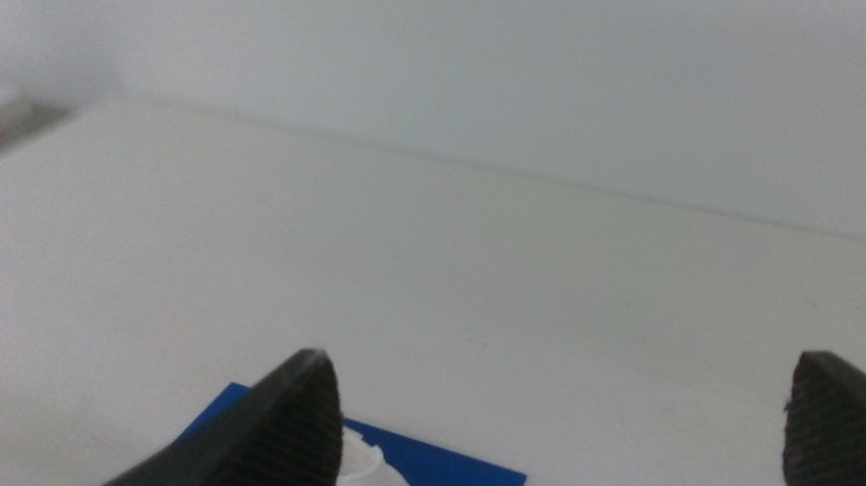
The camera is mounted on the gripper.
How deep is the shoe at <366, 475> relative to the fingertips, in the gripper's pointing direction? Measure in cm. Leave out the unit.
19.9
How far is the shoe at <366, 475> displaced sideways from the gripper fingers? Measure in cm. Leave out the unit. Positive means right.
-8.5
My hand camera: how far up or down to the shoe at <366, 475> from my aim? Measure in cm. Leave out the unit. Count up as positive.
-18.1
